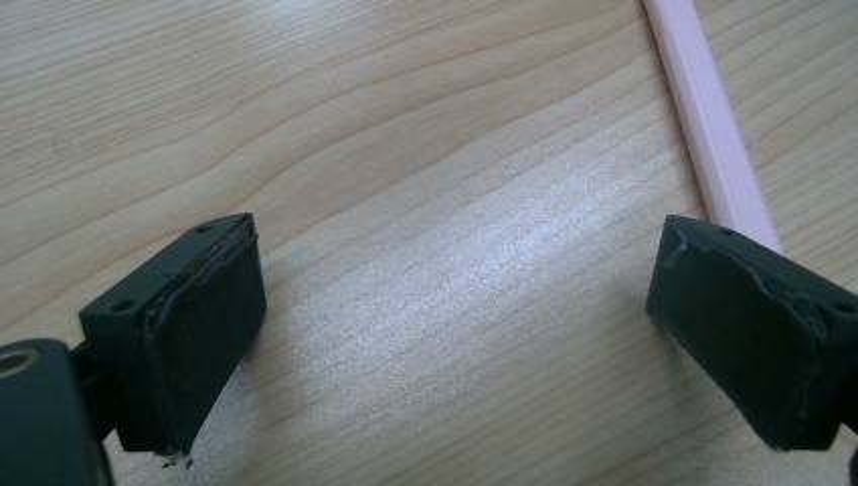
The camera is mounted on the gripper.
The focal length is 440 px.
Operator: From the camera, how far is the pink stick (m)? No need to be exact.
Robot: 0.11 m.
